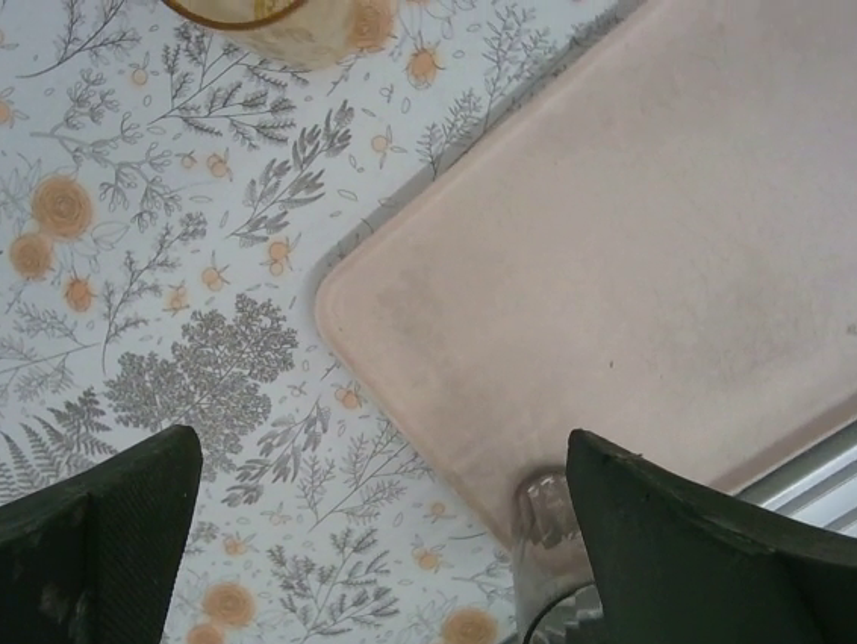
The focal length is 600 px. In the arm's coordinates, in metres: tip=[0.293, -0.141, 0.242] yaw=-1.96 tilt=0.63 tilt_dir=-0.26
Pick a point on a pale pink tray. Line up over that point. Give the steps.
Pale pink tray: pixel (635, 271)
Spot straight below the gripper: (419, 306)
Gap right in the image: about 0.129 m
Gap up in the image: about 0.023 m
Image right, in the arm's axes = (cos(yaw), sin(yaw)) = (cos(-1.96), sin(-1.96)) = (-0.379, -0.925)
Image up, in the arm's axes = (-sin(yaw), cos(yaw)) = (0.925, -0.379)
Move = gap right * image right + gap up * image up = 0.129 * (-0.379, -0.925) + 0.023 * (0.925, -0.379) = (-0.028, -0.128) m
Target = tip + move = (0.293, -0.141) + (-0.028, -0.128) = (0.265, -0.269) m
Length of the move = sqrt((-0.028)^2 + (-0.128)^2) = 0.131 m
Lined up already (within 0.02 m)? 0.131 >= 0.02, so no
